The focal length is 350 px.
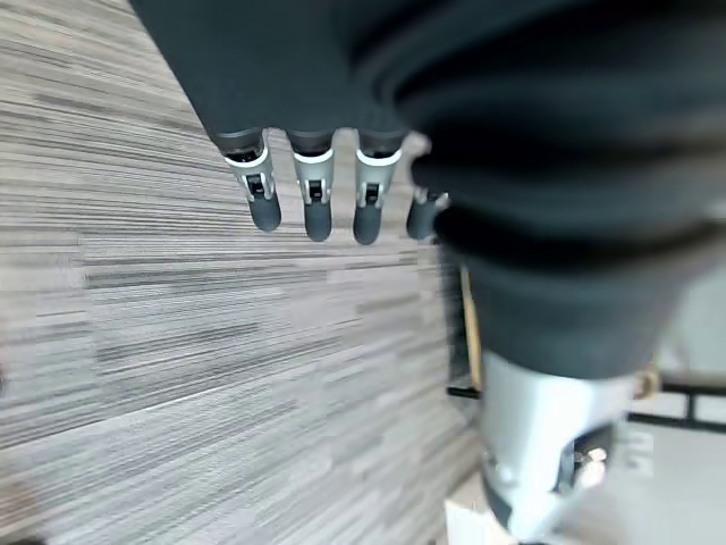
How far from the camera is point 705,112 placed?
0.046 meters

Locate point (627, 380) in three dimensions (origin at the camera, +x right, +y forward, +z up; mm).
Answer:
(61, 81, -20)

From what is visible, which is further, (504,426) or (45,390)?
(45,390)

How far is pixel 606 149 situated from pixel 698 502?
2044mm

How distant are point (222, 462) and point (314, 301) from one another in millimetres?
360

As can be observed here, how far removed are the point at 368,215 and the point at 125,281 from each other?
1.726 feet

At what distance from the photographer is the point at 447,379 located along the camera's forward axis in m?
1.184

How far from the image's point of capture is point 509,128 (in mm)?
54

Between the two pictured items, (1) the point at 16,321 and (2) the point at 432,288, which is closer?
(1) the point at 16,321

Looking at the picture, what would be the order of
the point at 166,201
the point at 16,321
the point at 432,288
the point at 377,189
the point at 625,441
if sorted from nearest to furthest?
the point at 377,189 → the point at 16,321 → the point at 166,201 → the point at 432,288 → the point at 625,441

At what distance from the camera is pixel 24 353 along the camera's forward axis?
0.447 m

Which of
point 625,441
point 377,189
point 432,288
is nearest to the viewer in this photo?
point 377,189

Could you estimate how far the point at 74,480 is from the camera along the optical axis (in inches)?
18.90

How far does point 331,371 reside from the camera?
0.828m

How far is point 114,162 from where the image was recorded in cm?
52.1

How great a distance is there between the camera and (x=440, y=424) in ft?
3.746

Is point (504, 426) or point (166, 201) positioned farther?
point (166, 201)

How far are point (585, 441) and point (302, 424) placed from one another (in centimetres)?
74.4

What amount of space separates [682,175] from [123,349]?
64.0 cm

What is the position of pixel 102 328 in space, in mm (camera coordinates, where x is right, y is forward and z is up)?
(-385, 510, -51)

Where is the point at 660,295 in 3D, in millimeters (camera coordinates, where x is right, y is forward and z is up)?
(51, 60, 0)

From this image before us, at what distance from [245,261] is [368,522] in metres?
0.718

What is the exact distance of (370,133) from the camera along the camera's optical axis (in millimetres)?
94
